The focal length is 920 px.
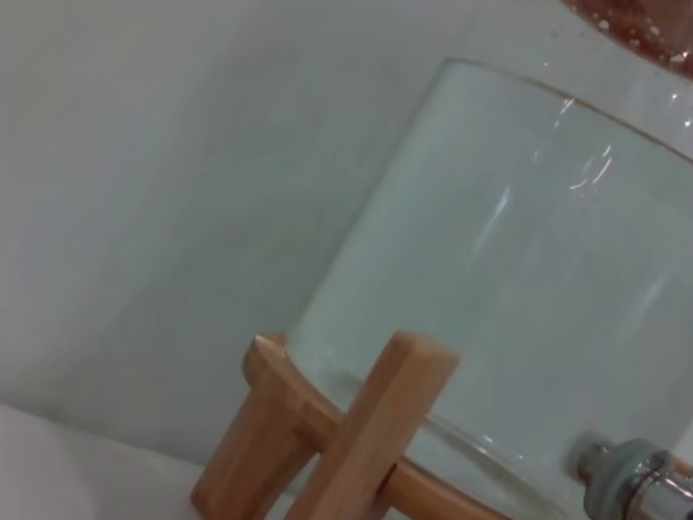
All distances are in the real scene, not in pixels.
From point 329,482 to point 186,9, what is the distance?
0.786 ft

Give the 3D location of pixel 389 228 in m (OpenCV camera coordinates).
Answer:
(0.015, -0.011, 0.327)

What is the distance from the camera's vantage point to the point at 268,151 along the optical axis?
453 mm

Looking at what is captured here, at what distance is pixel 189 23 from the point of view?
41.9cm

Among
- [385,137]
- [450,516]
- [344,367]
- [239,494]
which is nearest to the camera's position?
[450,516]

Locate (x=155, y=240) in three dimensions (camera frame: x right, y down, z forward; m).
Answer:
(-0.092, -0.009, 0.444)

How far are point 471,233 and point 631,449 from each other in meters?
0.09

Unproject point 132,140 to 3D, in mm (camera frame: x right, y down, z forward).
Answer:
(-98, -55, 424)

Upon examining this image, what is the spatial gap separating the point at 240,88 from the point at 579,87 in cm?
18.7

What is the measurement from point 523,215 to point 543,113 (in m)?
0.03

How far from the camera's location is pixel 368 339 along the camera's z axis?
323mm

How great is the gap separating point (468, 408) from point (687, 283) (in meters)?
0.08

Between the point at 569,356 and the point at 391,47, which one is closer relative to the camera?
the point at 569,356

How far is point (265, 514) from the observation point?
41.6 cm

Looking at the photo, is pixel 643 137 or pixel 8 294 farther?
pixel 8 294

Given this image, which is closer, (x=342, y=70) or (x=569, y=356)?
(x=569, y=356)

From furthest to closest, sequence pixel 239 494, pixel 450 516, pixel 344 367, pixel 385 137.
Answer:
pixel 385 137, pixel 239 494, pixel 344 367, pixel 450 516

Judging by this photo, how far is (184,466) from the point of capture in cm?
47.3

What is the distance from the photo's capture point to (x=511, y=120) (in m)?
0.30

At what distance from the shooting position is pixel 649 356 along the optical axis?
1.015ft

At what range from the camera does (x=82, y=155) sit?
416mm

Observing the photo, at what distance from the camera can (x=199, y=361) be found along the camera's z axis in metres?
0.47

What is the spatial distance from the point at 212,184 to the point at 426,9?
0.442 ft
